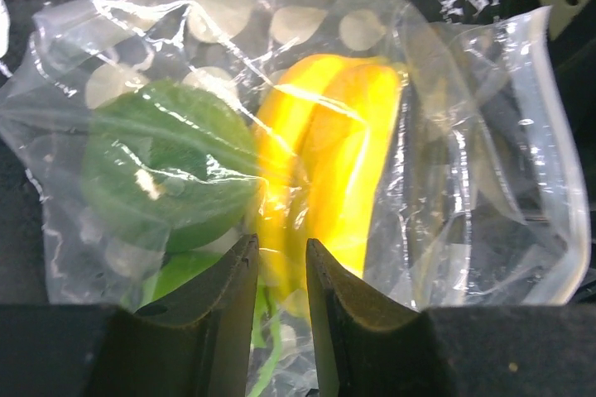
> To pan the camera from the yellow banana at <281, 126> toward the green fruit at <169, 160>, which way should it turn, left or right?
Left
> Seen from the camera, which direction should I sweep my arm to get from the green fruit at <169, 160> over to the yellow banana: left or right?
Right
